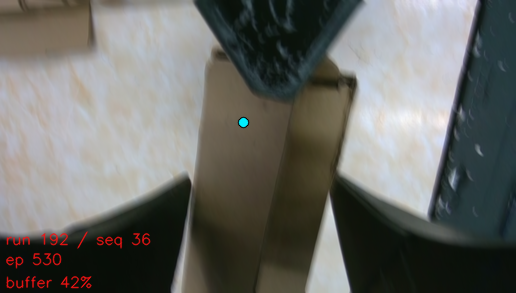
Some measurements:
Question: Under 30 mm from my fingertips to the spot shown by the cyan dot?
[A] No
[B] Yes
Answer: A

